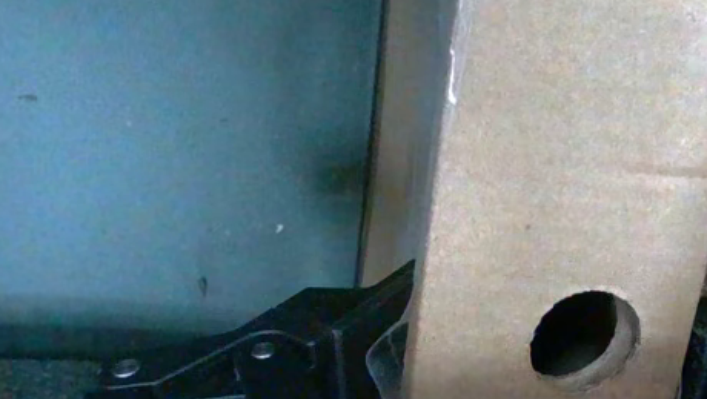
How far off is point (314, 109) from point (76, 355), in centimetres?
12.6
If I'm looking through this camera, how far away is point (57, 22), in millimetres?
237
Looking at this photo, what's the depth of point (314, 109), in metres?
0.254
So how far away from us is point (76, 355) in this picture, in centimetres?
26.4
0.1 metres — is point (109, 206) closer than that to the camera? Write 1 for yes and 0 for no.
0
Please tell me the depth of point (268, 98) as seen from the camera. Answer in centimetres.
25.1
